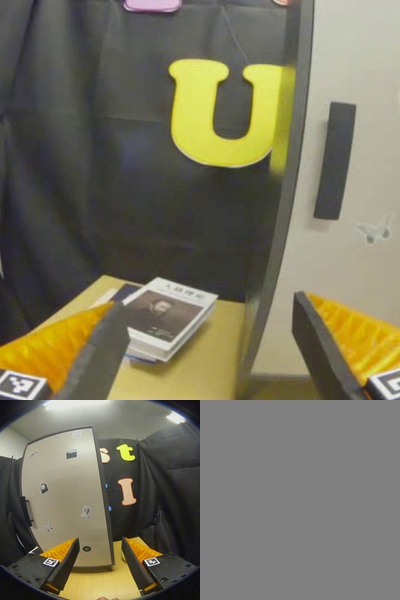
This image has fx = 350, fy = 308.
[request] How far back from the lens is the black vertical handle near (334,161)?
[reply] Approx. 35.5 centimeters.
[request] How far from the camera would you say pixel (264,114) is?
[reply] Approx. 91.9 centimeters.
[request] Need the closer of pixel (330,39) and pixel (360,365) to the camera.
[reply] Pixel (360,365).
